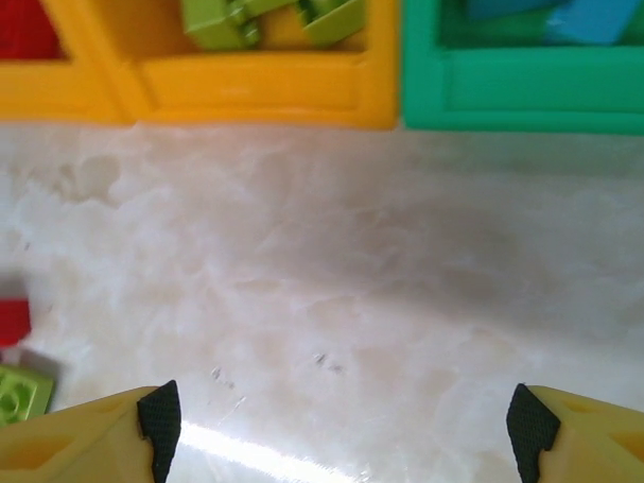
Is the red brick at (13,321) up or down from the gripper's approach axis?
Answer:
It's down in the gripper's frame.
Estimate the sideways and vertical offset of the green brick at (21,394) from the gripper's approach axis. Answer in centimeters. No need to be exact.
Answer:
It's 16cm to the left and 8cm down.
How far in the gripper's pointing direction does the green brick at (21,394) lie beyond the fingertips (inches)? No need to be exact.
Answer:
About 3in.
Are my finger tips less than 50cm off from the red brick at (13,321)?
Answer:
Yes.
